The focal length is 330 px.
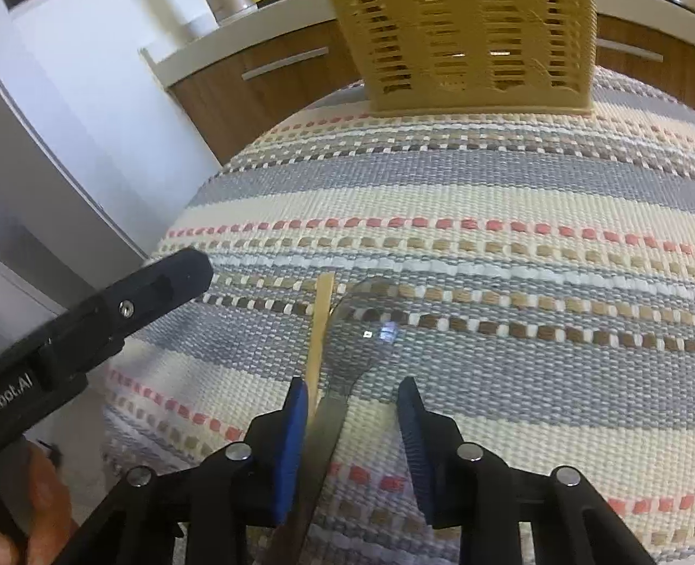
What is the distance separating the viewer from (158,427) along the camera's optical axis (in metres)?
0.152

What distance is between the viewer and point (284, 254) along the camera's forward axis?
0.189m

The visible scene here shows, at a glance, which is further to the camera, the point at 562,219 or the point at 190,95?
the point at 190,95

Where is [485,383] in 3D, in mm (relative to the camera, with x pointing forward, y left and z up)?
(115, -53, -38)

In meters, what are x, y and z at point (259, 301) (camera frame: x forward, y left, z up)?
(0.175, 0.048, -0.010)

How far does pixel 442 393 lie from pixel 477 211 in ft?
0.313

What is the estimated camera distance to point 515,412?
105mm

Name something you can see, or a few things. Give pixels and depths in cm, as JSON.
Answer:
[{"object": "wooden chopstick", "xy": [321, 320], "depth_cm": 15.5}, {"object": "metal spoon", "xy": [367, 331], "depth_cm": 14.5}]

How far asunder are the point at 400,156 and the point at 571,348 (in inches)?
6.12

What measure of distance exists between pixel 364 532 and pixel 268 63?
1.734ft

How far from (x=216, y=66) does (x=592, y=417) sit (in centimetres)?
57.9

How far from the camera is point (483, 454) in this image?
0.235 feet

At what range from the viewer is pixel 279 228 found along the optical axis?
0.670ft

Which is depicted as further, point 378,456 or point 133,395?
point 133,395

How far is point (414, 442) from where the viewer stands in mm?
87

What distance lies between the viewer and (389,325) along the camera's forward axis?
0.143m

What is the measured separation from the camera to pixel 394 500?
0.334 feet

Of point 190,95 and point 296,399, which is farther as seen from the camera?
point 190,95
